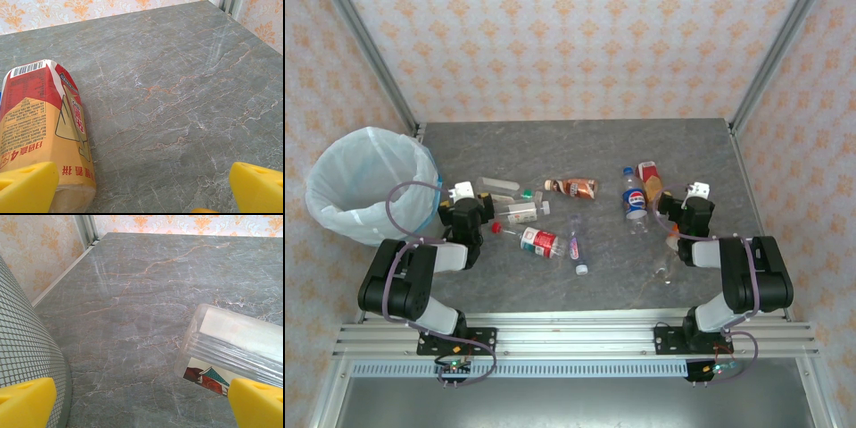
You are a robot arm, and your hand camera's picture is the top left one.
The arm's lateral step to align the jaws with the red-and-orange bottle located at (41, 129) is 7.3 cm to the left.
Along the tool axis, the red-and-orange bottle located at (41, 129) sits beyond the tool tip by 3.4 cm.
